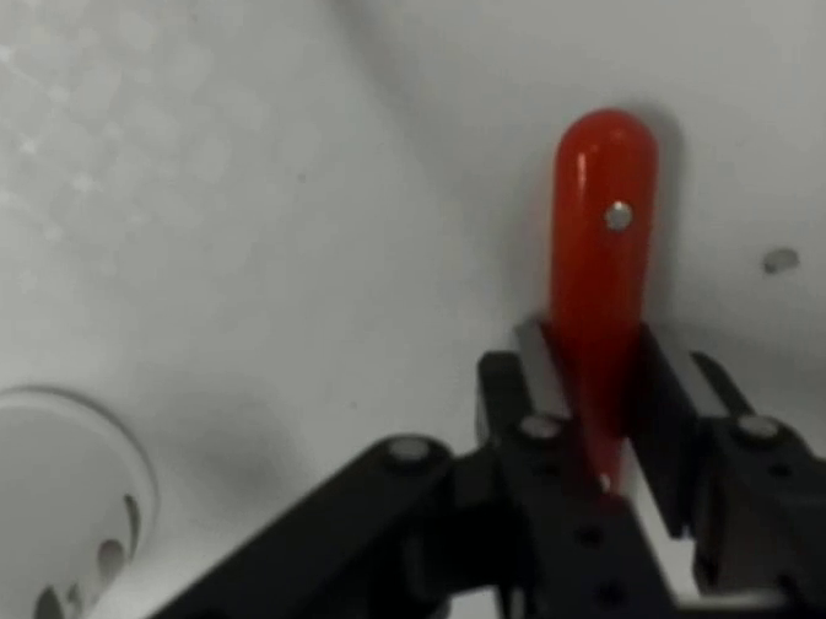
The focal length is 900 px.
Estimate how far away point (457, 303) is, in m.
0.17
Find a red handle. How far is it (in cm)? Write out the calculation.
Position in the image: (603, 179)
Opposite edges: (549, 294), (644, 300)
Span in the image = √((644 - 549)² + (300 - 294)²) = 95 px
True span ≈ 1.7 cm
Depth = focal length × true span / span in the image = 900 × 1.7 / 95 = 16.1 cm
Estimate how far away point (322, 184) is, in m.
0.17
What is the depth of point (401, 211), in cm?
16.8
